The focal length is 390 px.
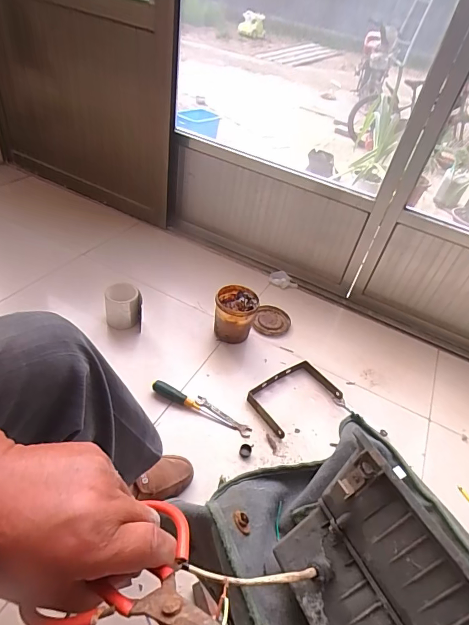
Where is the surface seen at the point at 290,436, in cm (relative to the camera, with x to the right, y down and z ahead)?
(13.4, 29.7, 93.2)

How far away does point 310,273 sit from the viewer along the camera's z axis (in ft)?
4.581

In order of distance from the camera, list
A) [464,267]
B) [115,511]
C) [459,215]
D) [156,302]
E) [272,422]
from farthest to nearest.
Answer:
1. [459,215]
2. [156,302]
3. [464,267]
4. [272,422]
5. [115,511]

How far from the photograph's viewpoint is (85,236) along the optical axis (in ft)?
5.103

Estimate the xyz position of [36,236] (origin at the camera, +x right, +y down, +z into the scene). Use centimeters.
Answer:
(-79.6, -30.3, 155.7)

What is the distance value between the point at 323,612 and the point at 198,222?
1368 mm

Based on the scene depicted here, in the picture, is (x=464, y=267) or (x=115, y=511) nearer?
(x=115, y=511)

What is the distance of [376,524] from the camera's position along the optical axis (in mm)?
381

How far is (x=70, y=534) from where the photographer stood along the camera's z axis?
8.24 inches

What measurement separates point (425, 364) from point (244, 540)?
34.79 inches

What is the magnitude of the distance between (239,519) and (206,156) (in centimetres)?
124.4

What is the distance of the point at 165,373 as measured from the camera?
1.001 m

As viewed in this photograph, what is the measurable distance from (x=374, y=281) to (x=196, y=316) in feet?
1.929

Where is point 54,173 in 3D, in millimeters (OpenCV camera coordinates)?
(-828, -643, 1789)

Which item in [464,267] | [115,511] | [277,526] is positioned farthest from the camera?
[464,267]

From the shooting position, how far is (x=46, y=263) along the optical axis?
1.551 metres

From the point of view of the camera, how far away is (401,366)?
1133mm

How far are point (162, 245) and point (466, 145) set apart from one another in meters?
1.807

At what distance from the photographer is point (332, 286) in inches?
53.20

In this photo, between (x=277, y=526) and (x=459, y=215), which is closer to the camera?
(x=277, y=526)

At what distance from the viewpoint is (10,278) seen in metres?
1.701

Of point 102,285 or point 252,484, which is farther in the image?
point 102,285

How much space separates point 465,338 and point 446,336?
0.056m
